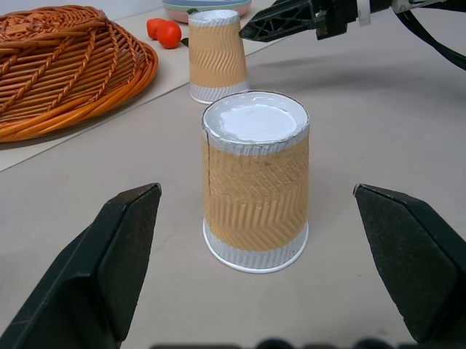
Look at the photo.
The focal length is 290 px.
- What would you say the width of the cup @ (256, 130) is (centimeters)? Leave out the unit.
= 5.9
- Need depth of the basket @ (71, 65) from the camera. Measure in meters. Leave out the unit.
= 0.289
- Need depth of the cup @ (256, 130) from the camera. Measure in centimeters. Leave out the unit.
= 14.7
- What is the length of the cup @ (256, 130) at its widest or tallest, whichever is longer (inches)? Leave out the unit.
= 4.2
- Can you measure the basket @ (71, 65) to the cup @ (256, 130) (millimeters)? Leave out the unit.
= 242
